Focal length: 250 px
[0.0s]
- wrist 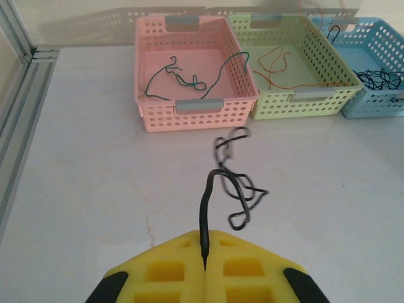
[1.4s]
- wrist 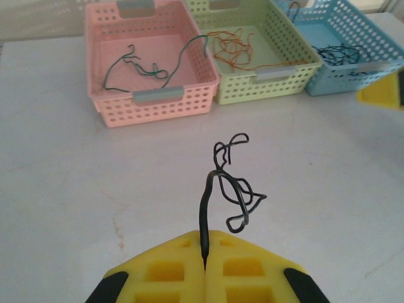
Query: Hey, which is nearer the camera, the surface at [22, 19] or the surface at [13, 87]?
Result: The surface at [13, 87]
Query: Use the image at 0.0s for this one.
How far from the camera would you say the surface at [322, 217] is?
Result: 0.386 metres
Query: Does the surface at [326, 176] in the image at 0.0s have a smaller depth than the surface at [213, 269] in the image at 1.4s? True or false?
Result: False
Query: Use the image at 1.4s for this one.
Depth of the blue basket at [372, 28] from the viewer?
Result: 0.568 metres
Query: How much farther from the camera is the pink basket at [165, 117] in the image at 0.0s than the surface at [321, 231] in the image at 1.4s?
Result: 0.067 metres
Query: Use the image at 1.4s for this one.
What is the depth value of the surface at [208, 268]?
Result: 0.066 metres
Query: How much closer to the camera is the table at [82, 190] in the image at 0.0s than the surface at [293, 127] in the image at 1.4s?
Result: 0.090 metres
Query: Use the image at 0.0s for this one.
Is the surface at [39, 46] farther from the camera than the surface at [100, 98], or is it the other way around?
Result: The surface at [39, 46]
